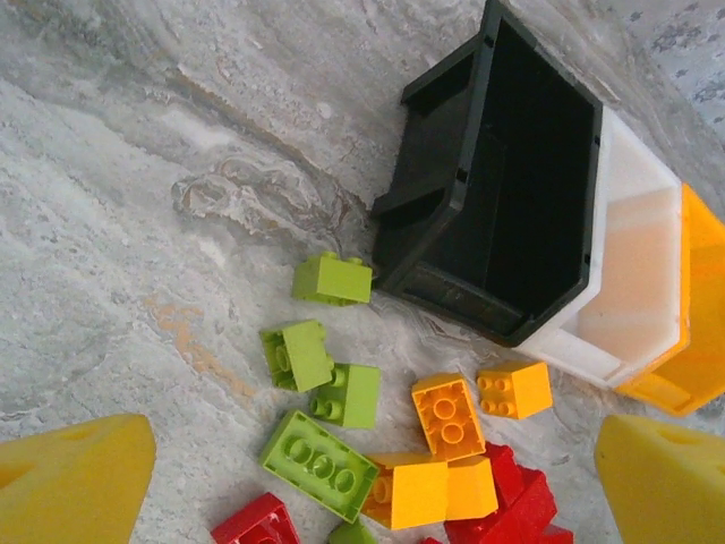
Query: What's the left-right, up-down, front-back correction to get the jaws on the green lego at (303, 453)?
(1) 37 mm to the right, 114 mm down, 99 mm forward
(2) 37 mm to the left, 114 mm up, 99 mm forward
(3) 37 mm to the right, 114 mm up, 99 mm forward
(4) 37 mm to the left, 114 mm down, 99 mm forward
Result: (4) 37 mm to the left, 114 mm down, 99 mm forward
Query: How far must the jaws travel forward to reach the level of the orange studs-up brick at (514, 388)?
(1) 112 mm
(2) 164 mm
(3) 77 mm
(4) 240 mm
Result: (2) 164 mm
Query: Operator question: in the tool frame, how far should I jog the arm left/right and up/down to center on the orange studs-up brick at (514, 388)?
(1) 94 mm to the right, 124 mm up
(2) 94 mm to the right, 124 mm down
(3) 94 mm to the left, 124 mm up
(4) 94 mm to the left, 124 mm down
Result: (2) 94 mm to the right, 124 mm down
